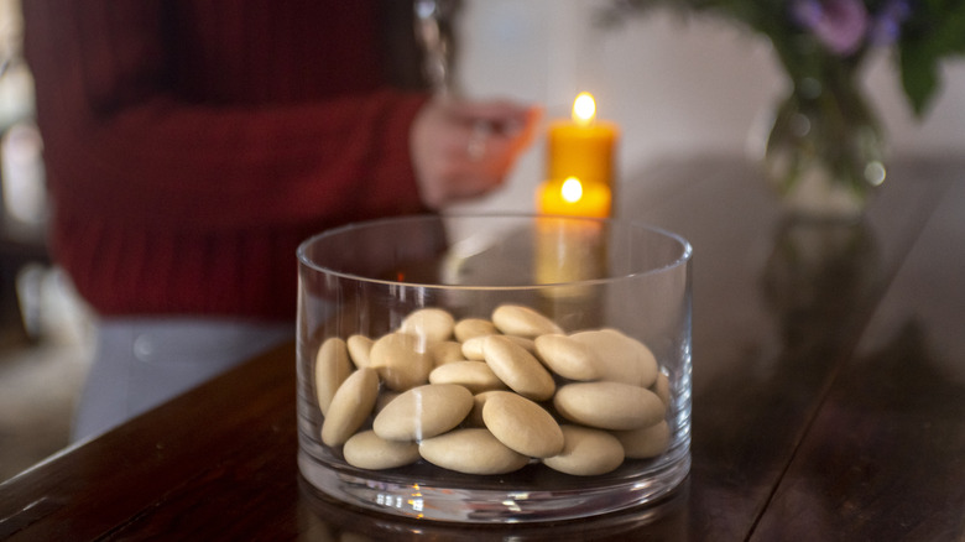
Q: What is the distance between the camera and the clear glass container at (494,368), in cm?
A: The clear glass container at (494,368) sits about 76.0cm away.
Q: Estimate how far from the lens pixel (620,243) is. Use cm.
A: About 87.0cm.
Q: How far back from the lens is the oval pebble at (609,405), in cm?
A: The depth is 75.7cm.
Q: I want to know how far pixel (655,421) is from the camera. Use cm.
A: Depth: 77.4cm.
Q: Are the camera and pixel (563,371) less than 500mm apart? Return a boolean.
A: False
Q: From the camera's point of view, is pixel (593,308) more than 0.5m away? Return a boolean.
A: True
